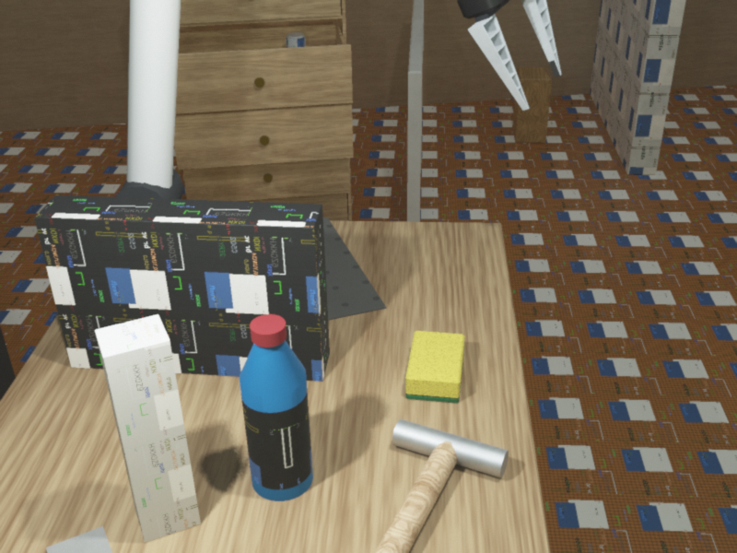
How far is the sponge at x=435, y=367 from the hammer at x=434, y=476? About 0.155 metres.
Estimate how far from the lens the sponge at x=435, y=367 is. About 0.911 metres.
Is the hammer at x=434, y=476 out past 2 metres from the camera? No.
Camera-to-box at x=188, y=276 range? About 0.887 metres.
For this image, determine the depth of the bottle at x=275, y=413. About 0.736 metres.
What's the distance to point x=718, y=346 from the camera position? About 2.218 metres.
